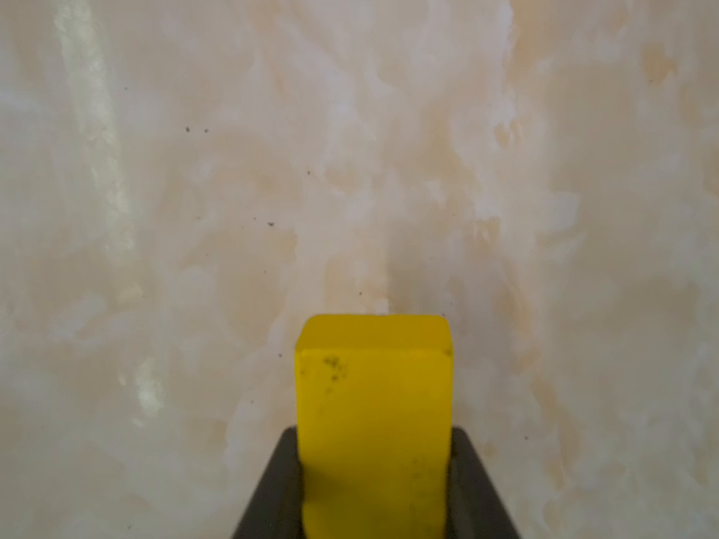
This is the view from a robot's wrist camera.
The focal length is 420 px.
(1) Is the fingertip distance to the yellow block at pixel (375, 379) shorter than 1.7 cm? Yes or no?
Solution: No.
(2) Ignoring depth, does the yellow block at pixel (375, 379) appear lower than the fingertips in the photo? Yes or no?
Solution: No.
